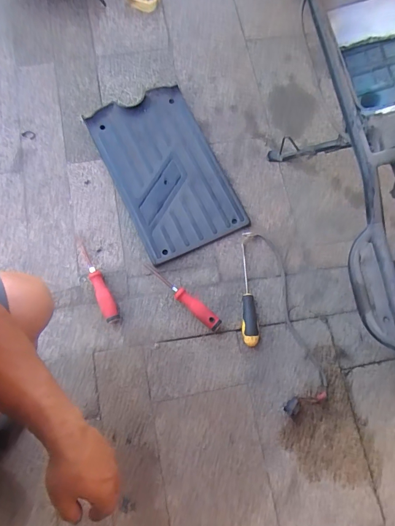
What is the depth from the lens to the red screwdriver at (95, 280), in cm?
77.0
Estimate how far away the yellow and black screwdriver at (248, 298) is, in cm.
77.9
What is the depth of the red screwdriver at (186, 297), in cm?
77.1
